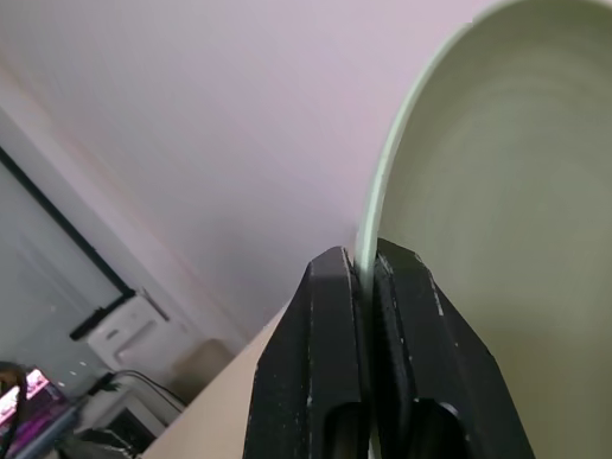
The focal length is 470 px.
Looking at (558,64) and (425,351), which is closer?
(425,351)

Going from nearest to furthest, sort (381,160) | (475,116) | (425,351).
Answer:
(425,351)
(381,160)
(475,116)

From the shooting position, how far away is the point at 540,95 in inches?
5.55

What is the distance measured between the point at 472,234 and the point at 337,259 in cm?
6.0

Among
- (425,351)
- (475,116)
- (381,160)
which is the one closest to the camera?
(425,351)

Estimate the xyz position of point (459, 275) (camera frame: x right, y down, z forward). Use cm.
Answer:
(4.1, 1.2, 12.3)

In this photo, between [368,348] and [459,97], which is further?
[459,97]

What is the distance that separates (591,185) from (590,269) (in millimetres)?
28

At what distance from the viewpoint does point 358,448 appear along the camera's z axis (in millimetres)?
60

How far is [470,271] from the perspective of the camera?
126mm

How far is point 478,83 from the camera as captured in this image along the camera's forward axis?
12.4 centimetres

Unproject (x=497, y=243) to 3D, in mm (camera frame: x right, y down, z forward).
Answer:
(55, 4, 132)

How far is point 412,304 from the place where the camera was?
0.070m

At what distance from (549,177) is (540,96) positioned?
25mm

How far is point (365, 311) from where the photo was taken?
78 millimetres

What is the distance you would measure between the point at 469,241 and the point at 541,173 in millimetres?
39

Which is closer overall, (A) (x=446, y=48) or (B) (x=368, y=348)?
(B) (x=368, y=348)

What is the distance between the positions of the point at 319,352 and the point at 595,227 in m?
0.133

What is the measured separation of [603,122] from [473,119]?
0.060m

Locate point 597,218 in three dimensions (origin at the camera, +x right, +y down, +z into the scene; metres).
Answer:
(0.098, -0.004, 0.155)

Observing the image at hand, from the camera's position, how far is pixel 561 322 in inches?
5.63

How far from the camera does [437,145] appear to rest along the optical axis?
0.118 meters

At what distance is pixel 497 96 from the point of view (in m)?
0.131
